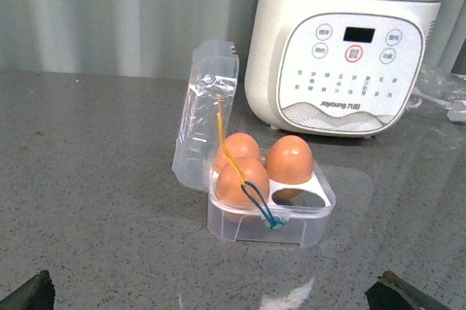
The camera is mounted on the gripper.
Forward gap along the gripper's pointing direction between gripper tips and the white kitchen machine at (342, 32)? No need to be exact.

It's 38 centimeters.

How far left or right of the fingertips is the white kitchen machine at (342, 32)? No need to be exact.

Roughly 17 centimeters to the right for the white kitchen machine at (342, 32).

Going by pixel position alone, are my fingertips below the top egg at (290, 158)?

Yes.

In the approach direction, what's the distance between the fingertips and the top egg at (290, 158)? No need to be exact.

I'd say 23 centimeters.

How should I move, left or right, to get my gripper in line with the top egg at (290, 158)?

I'd say right.

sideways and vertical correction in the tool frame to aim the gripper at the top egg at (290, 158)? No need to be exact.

Aligning the claw with the top egg at (290, 158) in the gripper's frame takes 9 centimeters to the right and 6 centimeters down.

